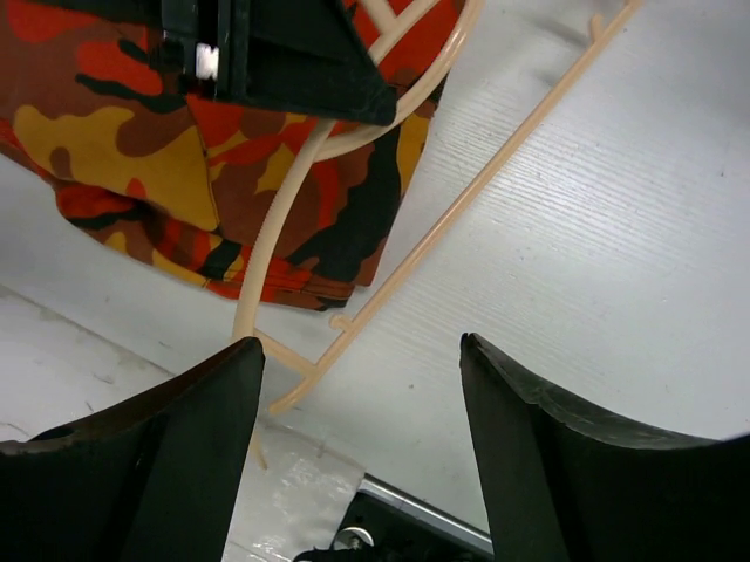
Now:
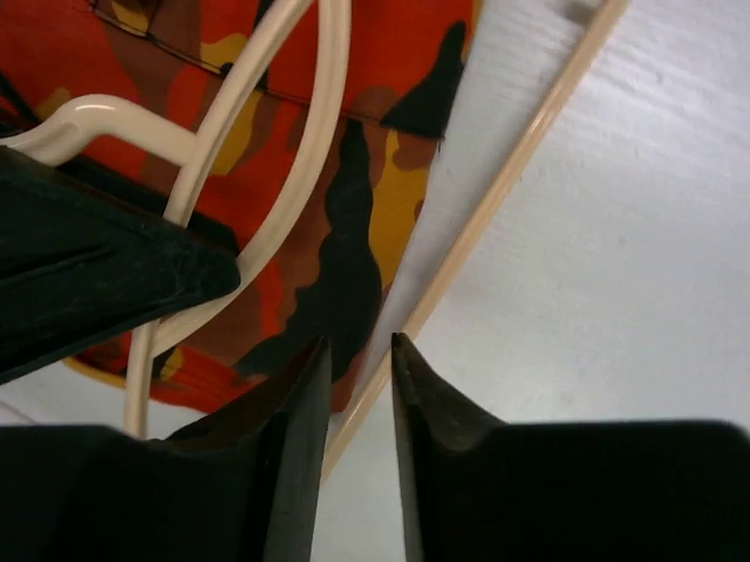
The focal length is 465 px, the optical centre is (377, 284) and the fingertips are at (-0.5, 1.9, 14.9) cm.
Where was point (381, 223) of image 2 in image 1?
[403, 149]
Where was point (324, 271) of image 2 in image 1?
[369, 174]
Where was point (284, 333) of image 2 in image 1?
[335, 224]
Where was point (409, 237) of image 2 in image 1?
[416, 165]
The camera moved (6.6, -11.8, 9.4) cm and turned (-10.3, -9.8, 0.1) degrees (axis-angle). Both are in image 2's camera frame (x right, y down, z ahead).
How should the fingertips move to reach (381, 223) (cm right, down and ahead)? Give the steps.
In image 1: (403, 149)
Lens distortion: small
With the camera's turn undone = (403, 149) rotated by (10.3, 9.8, -0.1) degrees = (489, 47)
Shift in y = 47 − 223 = -176 px
Pixels from centre = 47 − 284 = -237 px
Depth = (focal length × move down − pixels from centre × move ahead) ÷ shift = (465 × (-11.8) − (-237) × 9.4) ÷ (-176) = (-5487 − (-2227.8)) ÷ (-176) = -3259.2 ÷ (-176) = 18.5 cm
Right of the camera = (x − centre x) × depth ÷ focal length = (381 − 377) × 18.5 ÷ 465 = 0.2 cm
Down from the camera = (y − centre y) × depth ÷ focal length = (223 − 284) × 18.5 ÷ 465 = -2.4 cm
Offset = (right, down, depth) − fingertips = (0.2, -2.4, 18.5) − (-0.5, 1.9, 14.9) = (0.7, -4.3, 3.6) cm
Would closing now pinch that exact spot? no
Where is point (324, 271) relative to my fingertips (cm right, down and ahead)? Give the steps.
In image 1: (369, 174)
Lens distortion: small
With the camera's turn undone = (369, 174) rotated by (10.3, 9.8, -0.1) degrees = (451, 79)
Shift in y = 79 − 271 = -192 px
Pixels from centre = 79 − 284 = -205 px
Depth = (focal length × move down − pixels from centre × move ahead) ÷ shift = (465 × (-11.8) − (-205) × 9.4) ÷ (-192) = (-5487 − (-1927)) ÷ (-192) = -3560 ÷ (-192) = 18.5 cm
Right of the camera = (x − centre x) × depth ÷ focal length = (324 − 377) × 18.5 ÷ 465 = -2.1 cm
Down from the camera = (y − centre y) × depth ÷ focal length = (271 − 284) × 18.5 ÷ 465 = -0.5 cm
Offset = (right, down, depth) − fingertips = (-2.1, -0.5, 18.5) − (-0.5, 1.9, 14.9) = (-1.6, -2.4, 3.6) cm
Would closing now pinch that exact spot? no
